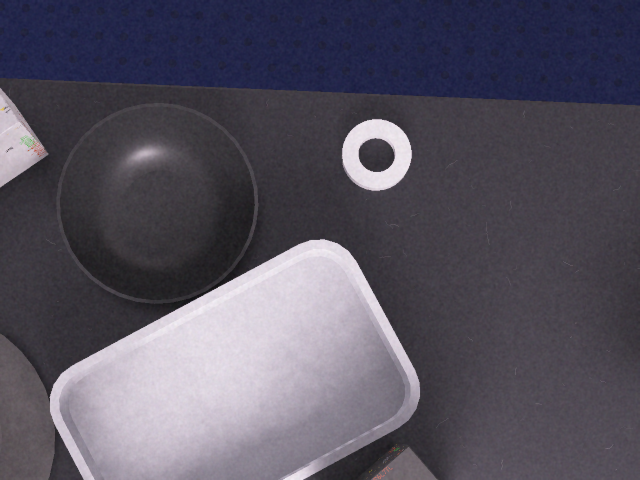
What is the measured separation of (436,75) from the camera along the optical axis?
2.704 metres

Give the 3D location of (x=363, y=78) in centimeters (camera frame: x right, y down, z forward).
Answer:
(5.5, -20.5, 270.2)

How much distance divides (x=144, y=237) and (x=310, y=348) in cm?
17.2

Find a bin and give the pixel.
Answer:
[244,380]

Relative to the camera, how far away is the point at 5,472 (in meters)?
1.816

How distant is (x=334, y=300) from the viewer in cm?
183.7

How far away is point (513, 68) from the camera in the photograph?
8.879 ft

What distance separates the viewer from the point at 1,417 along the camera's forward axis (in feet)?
5.979

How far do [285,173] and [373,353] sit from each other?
6.83 inches

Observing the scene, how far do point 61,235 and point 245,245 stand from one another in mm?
154

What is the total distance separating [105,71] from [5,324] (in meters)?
0.910

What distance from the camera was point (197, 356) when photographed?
183.1cm

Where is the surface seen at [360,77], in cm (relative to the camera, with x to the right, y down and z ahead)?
(5.1, -20.6, 270.2)

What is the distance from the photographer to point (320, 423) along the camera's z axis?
1.828 meters

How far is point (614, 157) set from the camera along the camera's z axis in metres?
1.855
